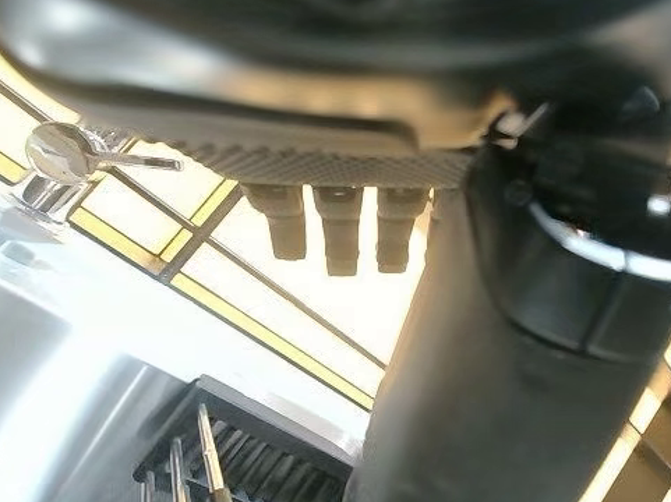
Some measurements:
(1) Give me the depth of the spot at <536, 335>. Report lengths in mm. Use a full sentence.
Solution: Along the camera's viewing axis, the spot at <536, 335> is 60 millimetres out.
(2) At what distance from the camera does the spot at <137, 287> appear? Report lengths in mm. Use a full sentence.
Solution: The spot at <137, 287> lies at roughly 388 millimetres from the camera.
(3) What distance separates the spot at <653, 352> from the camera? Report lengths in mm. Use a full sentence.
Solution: Looking through the camera, the spot at <653, 352> is about 55 millimetres away.
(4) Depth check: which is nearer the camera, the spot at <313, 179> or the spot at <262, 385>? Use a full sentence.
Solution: Of the spot at <313, 179> and the spot at <262, 385>, the camera is closer to the spot at <313, 179>.
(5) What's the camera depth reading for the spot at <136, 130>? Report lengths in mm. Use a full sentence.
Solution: From the viewpoint of this photo, the spot at <136, 130> is 71 millimetres away.
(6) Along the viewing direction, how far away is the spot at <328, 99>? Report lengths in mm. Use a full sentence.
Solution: The photo places the spot at <328, 99> at a depth of 67 millimetres.
